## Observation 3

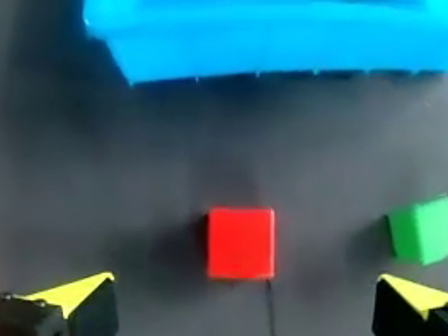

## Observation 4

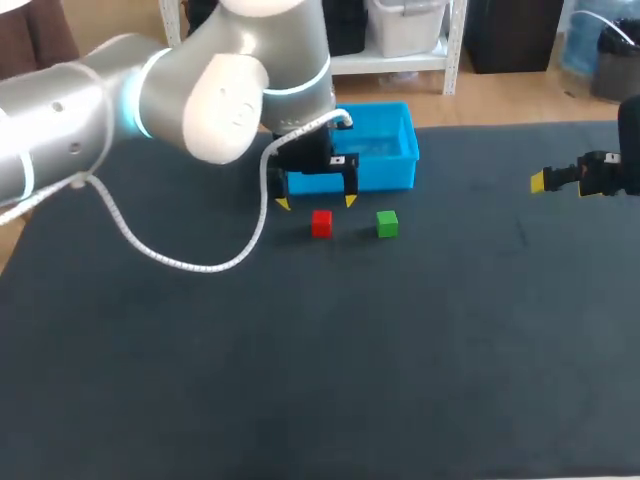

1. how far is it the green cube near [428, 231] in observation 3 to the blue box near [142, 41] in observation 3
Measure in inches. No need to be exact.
approximately 7 in
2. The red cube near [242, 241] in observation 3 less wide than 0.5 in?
no
